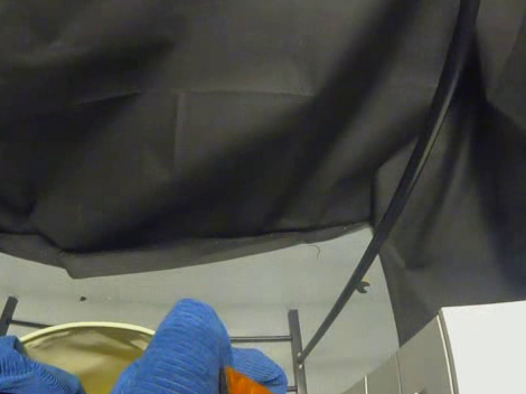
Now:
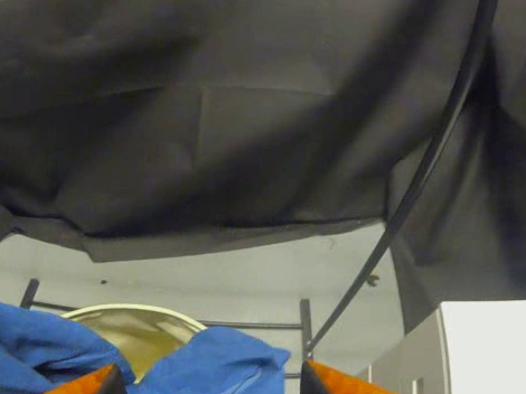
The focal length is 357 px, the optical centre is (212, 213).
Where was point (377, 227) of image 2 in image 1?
[365, 233]
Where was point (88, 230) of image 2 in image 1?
[66, 245]
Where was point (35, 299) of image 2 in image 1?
[13, 317]
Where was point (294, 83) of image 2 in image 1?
[272, 85]
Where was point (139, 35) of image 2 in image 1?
[110, 40]
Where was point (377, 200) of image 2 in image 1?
[363, 205]
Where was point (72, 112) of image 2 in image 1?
[44, 122]
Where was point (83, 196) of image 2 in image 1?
[59, 210]
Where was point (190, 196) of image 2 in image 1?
[169, 207]
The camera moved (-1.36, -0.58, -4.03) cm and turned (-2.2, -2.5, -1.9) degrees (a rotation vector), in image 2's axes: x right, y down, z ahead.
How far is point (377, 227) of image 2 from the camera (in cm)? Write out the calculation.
Match in image 1: (365, 233)
Lens distortion: too large to triangulate
Depth: about 120.1 cm
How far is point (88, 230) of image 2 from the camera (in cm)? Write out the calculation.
Match in image 1: (66, 245)
Lens distortion: too large to triangulate
Depth: about 114.1 cm
